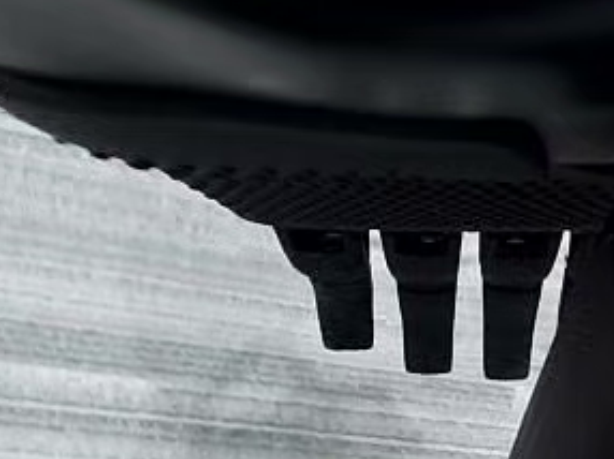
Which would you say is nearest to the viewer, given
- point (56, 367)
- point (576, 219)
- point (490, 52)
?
point (490, 52)

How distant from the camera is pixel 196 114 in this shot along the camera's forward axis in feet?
0.214

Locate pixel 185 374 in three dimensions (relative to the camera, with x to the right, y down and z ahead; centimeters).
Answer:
(-9.3, 11.6, 55.0)

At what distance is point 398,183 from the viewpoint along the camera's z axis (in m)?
0.077

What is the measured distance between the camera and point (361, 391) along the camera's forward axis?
0.541m

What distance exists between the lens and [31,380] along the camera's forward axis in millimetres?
555

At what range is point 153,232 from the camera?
1.917ft

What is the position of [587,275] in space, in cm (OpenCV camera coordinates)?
(2.7, 0.4, 5.9)

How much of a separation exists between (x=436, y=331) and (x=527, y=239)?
5.5 cm

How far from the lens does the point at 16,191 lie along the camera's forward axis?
597mm

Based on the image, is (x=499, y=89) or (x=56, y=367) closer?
(x=499, y=89)

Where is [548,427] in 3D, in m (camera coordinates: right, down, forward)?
(0.023, 0.019, 0.059)

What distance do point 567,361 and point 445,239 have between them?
80mm

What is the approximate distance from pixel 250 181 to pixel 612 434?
50mm

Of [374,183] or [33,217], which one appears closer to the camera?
[374,183]

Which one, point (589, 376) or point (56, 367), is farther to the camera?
point (56, 367)

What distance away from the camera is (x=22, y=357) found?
1.839 ft

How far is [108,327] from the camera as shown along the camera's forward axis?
56.4cm

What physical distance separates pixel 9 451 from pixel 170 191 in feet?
0.755

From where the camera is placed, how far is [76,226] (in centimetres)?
58.8

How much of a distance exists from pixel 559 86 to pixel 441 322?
0.122 m

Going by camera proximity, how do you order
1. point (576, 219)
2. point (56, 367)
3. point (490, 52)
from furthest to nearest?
point (56, 367) → point (576, 219) → point (490, 52)

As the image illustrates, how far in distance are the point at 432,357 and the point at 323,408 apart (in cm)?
37.4
